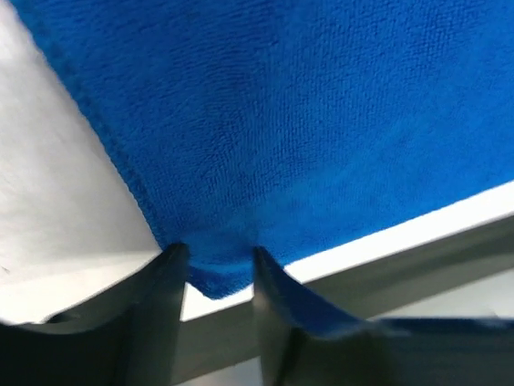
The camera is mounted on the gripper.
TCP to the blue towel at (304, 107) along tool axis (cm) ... 1.1
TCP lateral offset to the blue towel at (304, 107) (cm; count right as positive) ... +2.7
